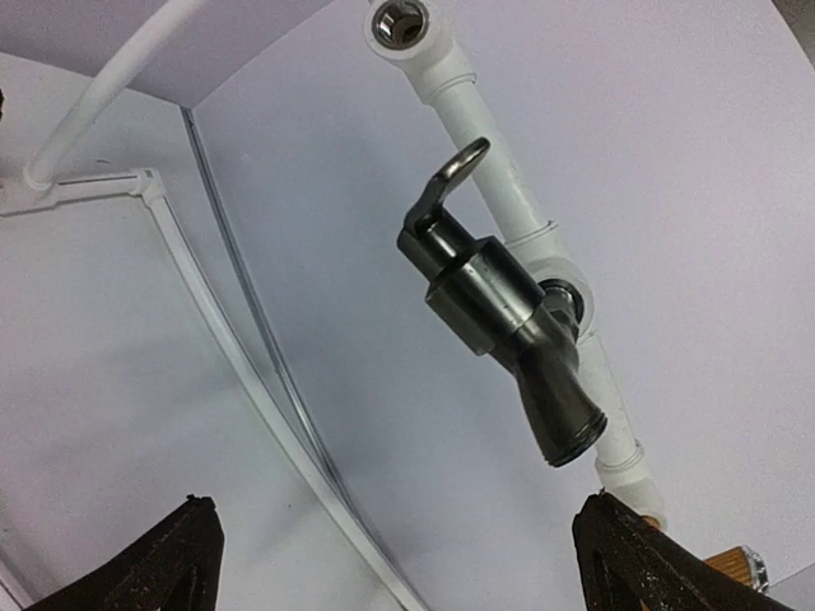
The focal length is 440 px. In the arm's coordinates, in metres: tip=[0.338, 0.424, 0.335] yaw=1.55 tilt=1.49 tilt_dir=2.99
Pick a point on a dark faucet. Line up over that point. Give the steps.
Dark faucet: at (510, 331)
Spot straight below the gripper: (17, 570)
Gap right in the picture ≈ 0.001 m
Gap up in the picture ≈ 0.051 m
Picture right, in the arm's axes = (cos(yaw), sin(yaw)) = (cos(1.55), sin(1.55)) = (0.021, 1.000)
Picture up, in the arm's axes = (-sin(yaw), cos(yaw)) = (-1.000, 0.021)
Move = gap right * picture right + gap up * picture up = 0.001 * (0.021, 1.000) + 0.051 * (-1.000, 0.021) = (-0.051, 0.002) m
Goal = tip + move = (0.338, 0.424) + (-0.051, 0.002) = (0.287, 0.426) m
Distance to move = sqrt((-0.051)^2 + 0.002^2) = 0.051 m
Lined up to begin with (within 0.02 m)? 0.051 >= 0.02, so no
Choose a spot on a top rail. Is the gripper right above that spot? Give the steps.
Top rail: at (448, 96)
Spot straight below the gripper: (17, 570)
Gap right in the picture ≈ -0.043 m, ignoring height (the point only appears right of the landing spot because of the viewpoint)
Gap up in the picture ≈ 0.181 m
Picture right, in the arm's axes = (cos(yaw), sin(yaw)) = (cos(1.55), sin(1.55)) = (0.021, 1.000)
Picture up, in the arm's axes = (-sin(yaw), cos(yaw)) = (-1.000, 0.021)
Move = gap right * picture right + gap up * picture up = -0.043 * (0.021, 1.000) + 0.181 * (-1.000, 0.021) = (-0.182, -0.039) m
Goal = tip + move = (0.338, 0.424) + (-0.182, -0.039) = (0.156, 0.385) m
Distance to move = sqrt((-0.182)^2 + (-0.039)^2) = 0.186 m
Lined up (within 0.02 m)? 0.186 >= 0.02, so no
